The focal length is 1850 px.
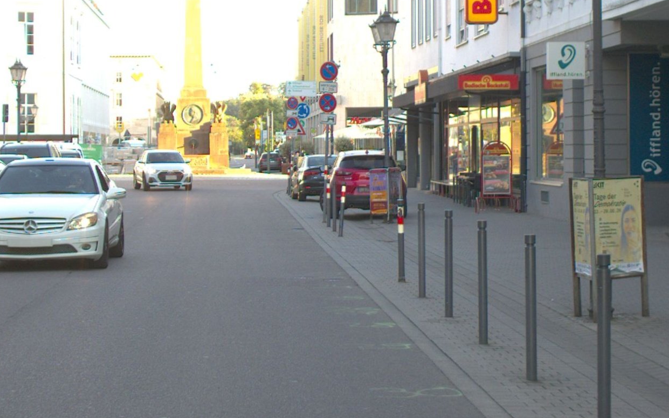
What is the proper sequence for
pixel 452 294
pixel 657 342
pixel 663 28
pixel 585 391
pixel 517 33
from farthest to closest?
pixel 517 33, pixel 663 28, pixel 452 294, pixel 657 342, pixel 585 391

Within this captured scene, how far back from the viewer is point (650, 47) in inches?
1373

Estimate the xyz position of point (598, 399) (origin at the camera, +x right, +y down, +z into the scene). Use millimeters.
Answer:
(1645, 1178, 11627)

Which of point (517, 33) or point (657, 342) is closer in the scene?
point (657, 342)

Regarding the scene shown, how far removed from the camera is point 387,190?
40774mm

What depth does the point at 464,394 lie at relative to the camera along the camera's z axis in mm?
11602

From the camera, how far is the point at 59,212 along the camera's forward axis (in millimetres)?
22866

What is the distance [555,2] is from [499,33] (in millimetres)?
9399

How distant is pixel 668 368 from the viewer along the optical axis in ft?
43.8

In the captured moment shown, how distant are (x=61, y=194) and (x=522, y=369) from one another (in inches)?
467

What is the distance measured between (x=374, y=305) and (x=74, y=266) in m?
6.14

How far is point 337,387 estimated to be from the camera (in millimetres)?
11844

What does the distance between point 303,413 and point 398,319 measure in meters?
5.88

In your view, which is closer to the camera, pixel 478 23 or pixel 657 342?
pixel 657 342

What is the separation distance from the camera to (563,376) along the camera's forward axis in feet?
41.4

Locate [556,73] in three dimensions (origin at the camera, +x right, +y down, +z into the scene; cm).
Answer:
(503, -306, 4210)

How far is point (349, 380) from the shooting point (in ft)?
39.7

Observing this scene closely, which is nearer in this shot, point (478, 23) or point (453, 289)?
point (453, 289)

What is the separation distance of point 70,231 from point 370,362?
10323 millimetres

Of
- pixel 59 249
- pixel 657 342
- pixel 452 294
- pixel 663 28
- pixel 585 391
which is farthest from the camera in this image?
pixel 663 28

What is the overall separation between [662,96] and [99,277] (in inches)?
660

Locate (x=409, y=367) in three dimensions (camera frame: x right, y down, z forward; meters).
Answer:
(0.52, 1.10, 12.95)

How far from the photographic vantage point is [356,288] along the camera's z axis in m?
19.9
